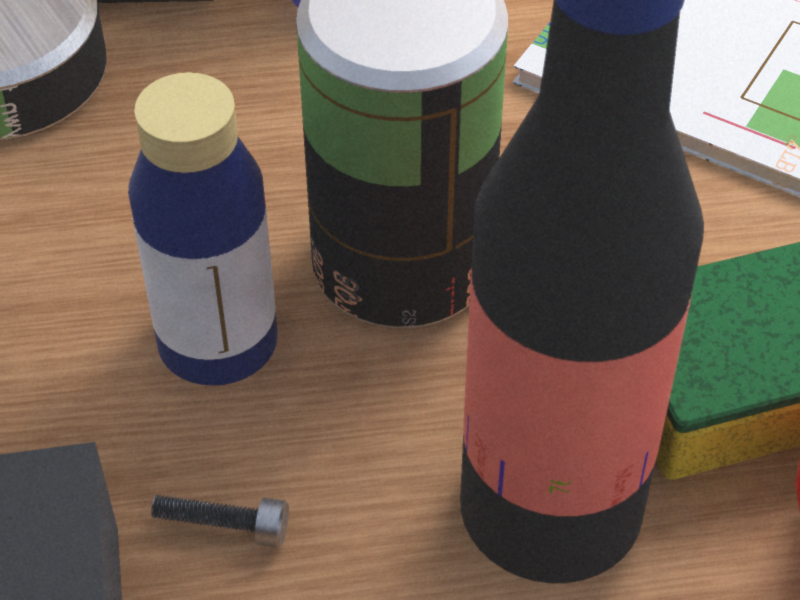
<question>what's the real distance the spot at [85, 556] to the can near [398, 148]
Use centimeters. Just the number.</question>
<answer>15.5</answer>
<question>What depth does the camera see the bolt near [229, 516] at? Use centimeters. Just the number.</question>
<answer>51.6</answer>
<question>From the bolt near [229, 516], how far is the bottle near [202, 232]? Use centimeters. Just the number.</question>
<answer>9.1</answer>
<question>At what distance from the camera does the bottle near [202, 232] appear? Use centimeters. Just the number.</question>
<answer>50.1</answer>
<question>Please report the distance between the lens and the can near [398, 148]. Use centimeters. Just the number.</question>
<answer>50.3</answer>
